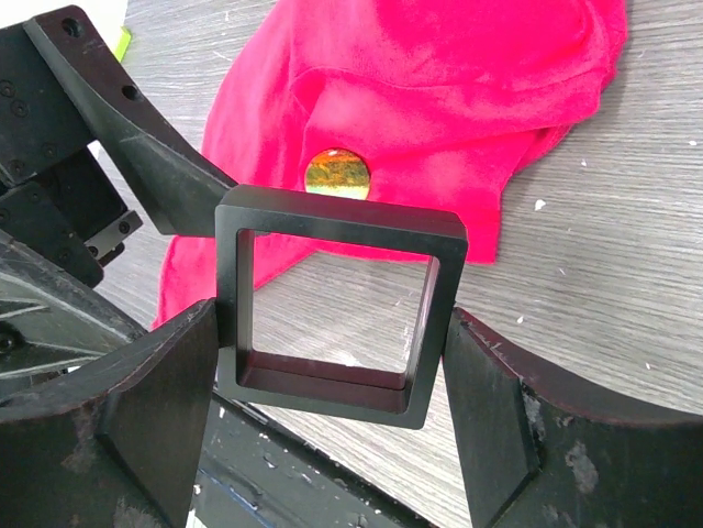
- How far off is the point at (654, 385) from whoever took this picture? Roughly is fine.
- Approximately 22 cm
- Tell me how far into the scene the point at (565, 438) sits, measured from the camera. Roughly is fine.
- Approximately 7 cm
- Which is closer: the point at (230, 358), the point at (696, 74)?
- The point at (230, 358)
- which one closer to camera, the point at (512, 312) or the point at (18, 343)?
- The point at (18, 343)
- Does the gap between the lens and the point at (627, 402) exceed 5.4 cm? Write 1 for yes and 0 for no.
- 1
